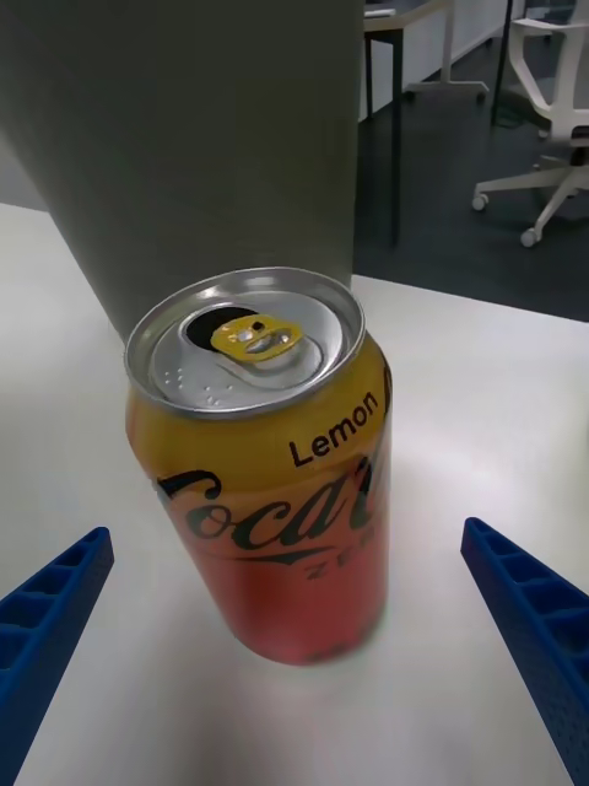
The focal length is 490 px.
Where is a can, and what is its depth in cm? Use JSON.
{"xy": [269, 430], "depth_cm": 10.3}
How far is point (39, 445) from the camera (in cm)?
30.0
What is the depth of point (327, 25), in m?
0.194
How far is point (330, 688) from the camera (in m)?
0.176
